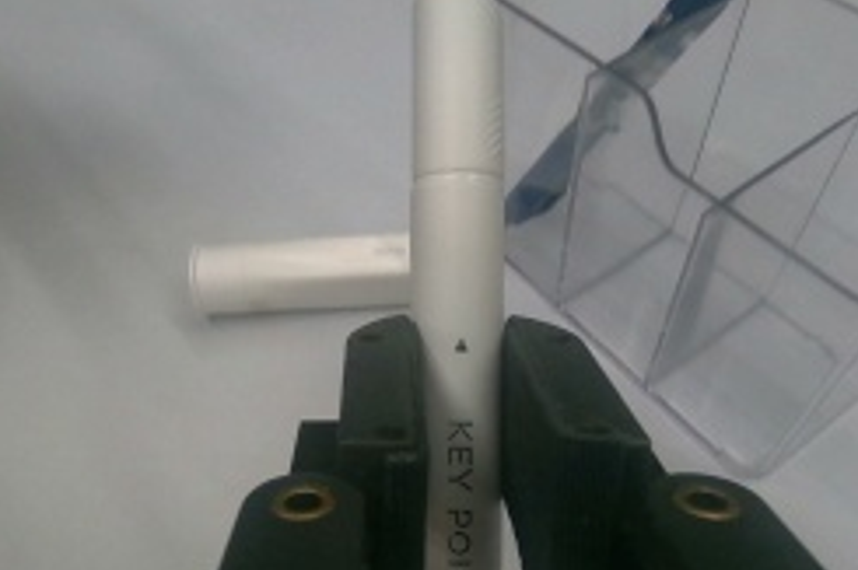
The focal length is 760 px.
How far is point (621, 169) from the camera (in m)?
0.195
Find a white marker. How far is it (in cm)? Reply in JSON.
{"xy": [457, 229], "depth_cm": 8.8}
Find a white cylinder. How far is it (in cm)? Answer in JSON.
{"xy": [302, 274], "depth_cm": 25.8}
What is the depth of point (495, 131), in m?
0.089
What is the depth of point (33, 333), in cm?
28.0
